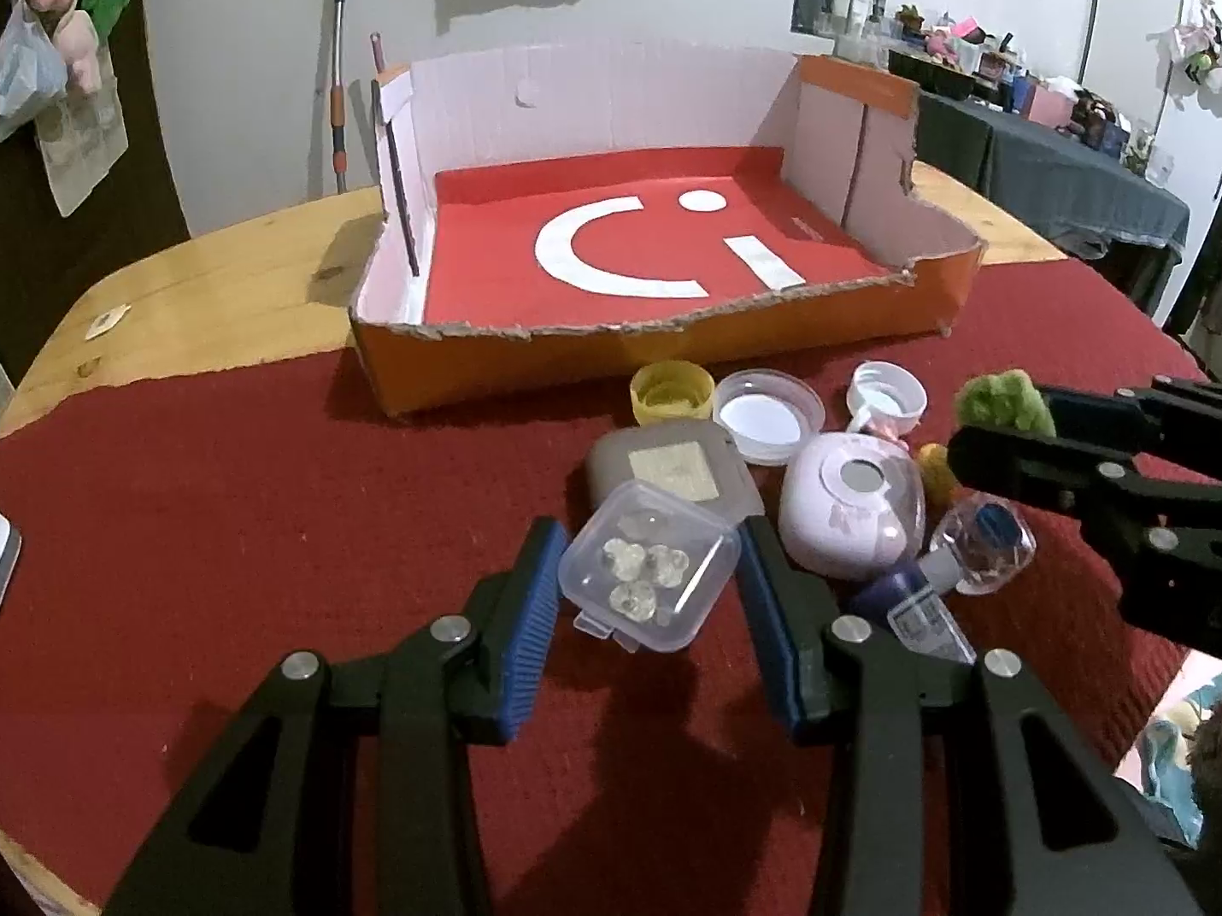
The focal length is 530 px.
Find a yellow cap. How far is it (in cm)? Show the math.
Position in the image: (671, 391)
Edge pixels: (630, 395), (714, 386)
Apparent size = √((714 − 630)² + (395 − 386)²) = 84 px
Physical size ≈ 3.1 cm
Distance = focal length × physical size ÷ apparent size = 530 × 3.1 ÷ 84 = 19.6 cm
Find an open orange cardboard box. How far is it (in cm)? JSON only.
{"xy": [649, 344], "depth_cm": 18.3}
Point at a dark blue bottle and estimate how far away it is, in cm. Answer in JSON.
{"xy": [914, 601], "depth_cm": 11.4}
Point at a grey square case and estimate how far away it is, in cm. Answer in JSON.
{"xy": [671, 464], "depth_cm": 15.5}
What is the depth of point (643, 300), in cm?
24.4
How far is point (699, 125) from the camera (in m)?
0.339
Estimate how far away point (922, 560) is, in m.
0.138
